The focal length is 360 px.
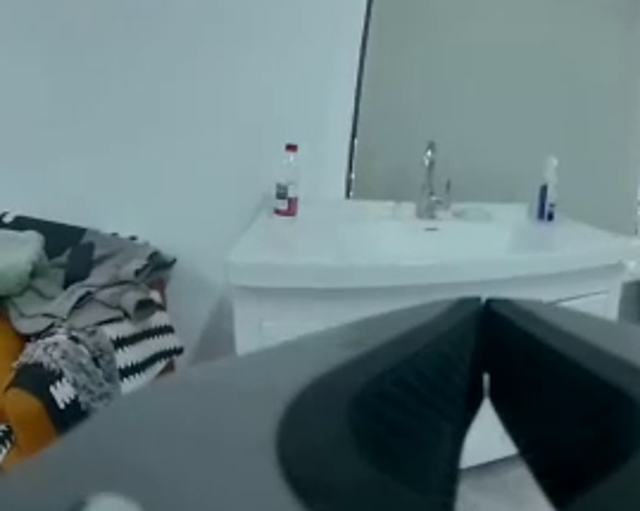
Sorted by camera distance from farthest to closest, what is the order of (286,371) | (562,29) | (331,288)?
1. (562,29)
2. (331,288)
3. (286,371)

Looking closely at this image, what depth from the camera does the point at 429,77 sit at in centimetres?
119.9

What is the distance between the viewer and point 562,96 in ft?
3.926

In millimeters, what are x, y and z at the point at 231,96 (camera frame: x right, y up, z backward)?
(-303, 475, -1117)

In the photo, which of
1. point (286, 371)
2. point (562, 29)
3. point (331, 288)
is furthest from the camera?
point (562, 29)

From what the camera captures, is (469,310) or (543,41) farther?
(543,41)

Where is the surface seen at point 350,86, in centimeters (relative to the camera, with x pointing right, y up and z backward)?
(7.4, 53.7, -109.9)

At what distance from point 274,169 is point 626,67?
170.8cm

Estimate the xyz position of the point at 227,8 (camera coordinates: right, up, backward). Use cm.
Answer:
(-35.9, 74.5, -102.9)

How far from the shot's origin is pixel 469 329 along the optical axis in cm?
10.1

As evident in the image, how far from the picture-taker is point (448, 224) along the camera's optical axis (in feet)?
3.445

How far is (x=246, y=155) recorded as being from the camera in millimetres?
1173

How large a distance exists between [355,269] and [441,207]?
1.710ft

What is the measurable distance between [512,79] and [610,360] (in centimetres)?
150.3

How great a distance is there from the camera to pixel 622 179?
4.381 ft

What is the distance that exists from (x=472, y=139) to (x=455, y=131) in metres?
0.079

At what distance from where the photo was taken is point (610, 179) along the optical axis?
4.374 feet

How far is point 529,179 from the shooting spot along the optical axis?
132.9 centimetres

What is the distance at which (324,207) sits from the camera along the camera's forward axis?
46.63 inches

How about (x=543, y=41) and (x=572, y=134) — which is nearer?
(x=543, y=41)

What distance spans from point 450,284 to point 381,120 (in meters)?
0.749

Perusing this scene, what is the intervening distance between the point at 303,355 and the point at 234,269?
0.654 m
